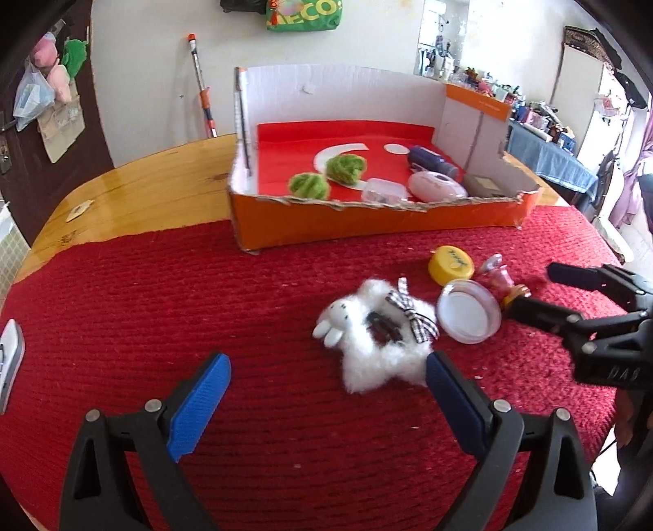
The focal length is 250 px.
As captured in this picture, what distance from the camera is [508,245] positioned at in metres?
0.18

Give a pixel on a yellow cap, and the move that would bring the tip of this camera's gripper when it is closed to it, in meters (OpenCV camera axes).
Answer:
(451,264), offset (0.081, -0.047, 0.017)

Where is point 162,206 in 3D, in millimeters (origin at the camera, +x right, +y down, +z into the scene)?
(-166, -78, 205)

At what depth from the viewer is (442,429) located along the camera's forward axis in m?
0.10

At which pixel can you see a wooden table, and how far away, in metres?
[143, 188], 0.233 metres

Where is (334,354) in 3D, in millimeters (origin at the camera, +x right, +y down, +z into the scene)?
(4, 35, 121)

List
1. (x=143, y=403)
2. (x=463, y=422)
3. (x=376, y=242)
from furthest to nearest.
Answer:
(x=376, y=242), (x=143, y=403), (x=463, y=422)

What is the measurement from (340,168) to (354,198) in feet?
0.10

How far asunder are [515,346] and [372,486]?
0.12m

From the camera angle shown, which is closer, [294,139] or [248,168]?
[248,168]

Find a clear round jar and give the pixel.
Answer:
(469, 312)

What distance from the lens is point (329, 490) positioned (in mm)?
80

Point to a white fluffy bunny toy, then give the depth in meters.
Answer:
[380, 335], 0.122 meters

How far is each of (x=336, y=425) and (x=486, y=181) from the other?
256 mm

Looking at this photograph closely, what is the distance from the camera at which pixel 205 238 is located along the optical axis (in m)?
0.17

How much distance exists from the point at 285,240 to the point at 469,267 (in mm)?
123

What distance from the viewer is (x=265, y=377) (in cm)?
11.2

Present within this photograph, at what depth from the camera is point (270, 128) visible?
26.3 cm

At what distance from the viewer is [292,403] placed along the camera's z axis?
10.4cm

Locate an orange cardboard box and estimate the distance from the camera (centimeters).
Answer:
(380, 220), 15.0 centimeters

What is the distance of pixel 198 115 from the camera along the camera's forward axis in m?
0.93

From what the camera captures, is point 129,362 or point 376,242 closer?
point 129,362
